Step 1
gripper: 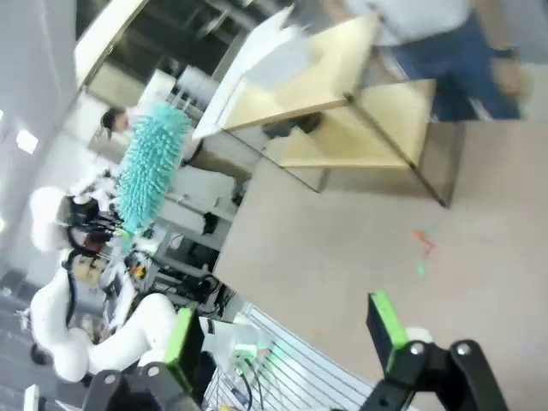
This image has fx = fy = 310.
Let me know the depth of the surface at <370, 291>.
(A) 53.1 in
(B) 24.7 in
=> (B) 24.7 in
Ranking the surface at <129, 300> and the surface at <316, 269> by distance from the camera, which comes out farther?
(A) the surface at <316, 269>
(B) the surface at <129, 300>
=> (B) the surface at <129, 300>
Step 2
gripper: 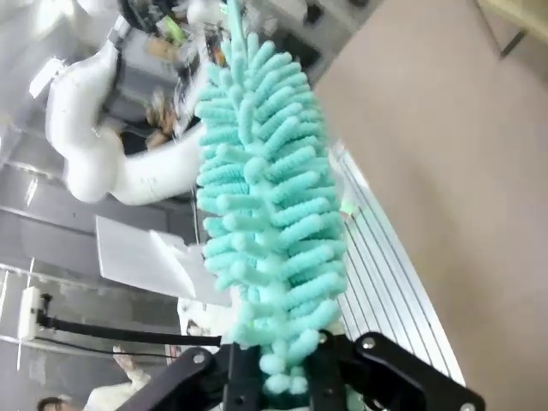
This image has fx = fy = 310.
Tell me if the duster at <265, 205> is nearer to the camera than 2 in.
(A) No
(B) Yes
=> (A) No
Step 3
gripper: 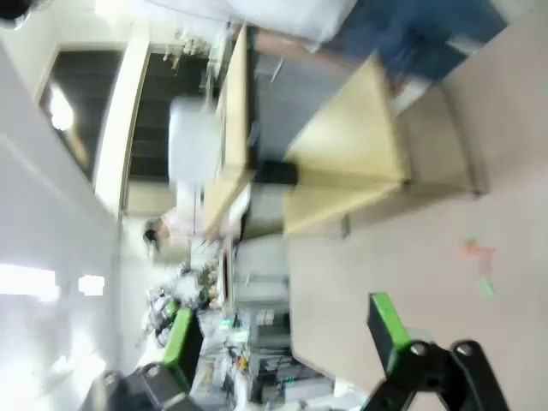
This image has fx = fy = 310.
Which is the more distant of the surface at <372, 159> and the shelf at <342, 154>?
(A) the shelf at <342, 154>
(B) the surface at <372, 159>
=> (A) the shelf at <342, 154>
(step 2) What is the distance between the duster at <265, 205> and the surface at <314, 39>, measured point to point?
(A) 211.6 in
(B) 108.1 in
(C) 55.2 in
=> (B) 108.1 in
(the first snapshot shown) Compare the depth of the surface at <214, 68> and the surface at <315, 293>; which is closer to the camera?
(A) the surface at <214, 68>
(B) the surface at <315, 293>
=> (B) the surface at <315, 293>
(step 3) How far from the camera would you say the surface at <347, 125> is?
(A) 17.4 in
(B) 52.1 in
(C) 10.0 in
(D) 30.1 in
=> (A) 17.4 in
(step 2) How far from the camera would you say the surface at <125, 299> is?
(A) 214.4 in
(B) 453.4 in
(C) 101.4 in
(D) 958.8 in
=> (C) 101.4 in
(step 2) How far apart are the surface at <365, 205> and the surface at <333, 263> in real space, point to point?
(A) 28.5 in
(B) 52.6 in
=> (A) 28.5 in
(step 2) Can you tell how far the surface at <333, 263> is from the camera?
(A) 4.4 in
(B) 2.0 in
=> (A) 4.4 in
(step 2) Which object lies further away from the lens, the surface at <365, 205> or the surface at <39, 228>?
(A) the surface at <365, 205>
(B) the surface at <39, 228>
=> (B) the surface at <39, 228>
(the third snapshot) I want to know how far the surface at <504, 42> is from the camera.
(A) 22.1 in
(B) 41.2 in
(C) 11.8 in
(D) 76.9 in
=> (C) 11.8 in
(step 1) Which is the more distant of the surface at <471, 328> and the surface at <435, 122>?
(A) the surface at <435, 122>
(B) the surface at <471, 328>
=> (A) the surface at <435, 122>
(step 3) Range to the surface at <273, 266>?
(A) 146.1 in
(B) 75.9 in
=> (A) 146.1 in
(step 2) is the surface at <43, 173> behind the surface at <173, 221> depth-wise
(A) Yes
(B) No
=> (B) No
